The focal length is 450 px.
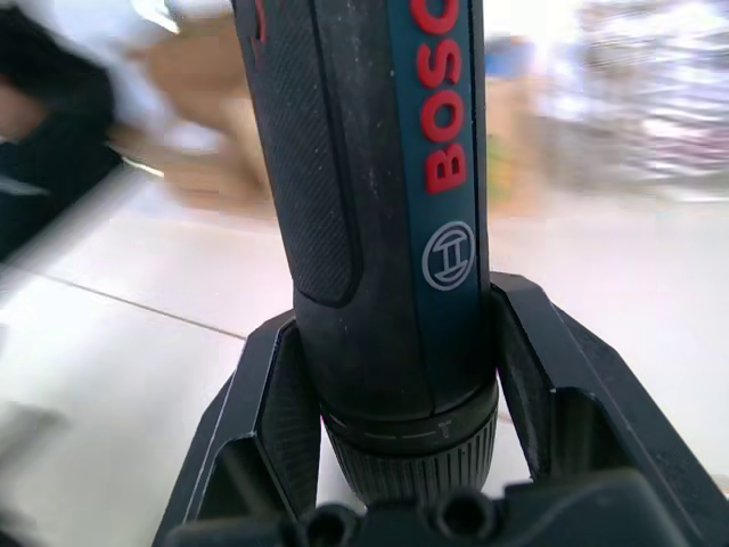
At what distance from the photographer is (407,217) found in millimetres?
62

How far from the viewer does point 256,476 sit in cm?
6.2

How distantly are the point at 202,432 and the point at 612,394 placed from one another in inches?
2.24

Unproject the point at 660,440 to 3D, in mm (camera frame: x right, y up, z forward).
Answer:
(37, -21, 55)

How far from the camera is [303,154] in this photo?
6.3 centimetres

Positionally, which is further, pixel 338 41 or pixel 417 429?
pixel 417 429

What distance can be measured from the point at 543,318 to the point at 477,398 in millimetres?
20

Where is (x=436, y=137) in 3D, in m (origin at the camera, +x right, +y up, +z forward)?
(0.010, 0.018, 0.061)

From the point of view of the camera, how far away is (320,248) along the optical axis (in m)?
0.067

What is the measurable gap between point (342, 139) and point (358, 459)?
5.8 centimetres

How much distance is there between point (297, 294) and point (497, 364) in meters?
0.038

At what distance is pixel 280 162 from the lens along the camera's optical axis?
66mm

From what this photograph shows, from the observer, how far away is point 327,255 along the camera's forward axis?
0.067 metres

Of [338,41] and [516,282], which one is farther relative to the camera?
[516,282]

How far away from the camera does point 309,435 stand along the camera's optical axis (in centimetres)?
8.1

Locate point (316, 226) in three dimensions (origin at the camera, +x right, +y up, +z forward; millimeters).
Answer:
(-7, 6, 66)

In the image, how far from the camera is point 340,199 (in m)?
0.062

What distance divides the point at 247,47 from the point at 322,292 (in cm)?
3.7

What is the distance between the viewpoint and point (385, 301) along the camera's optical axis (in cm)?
6.6
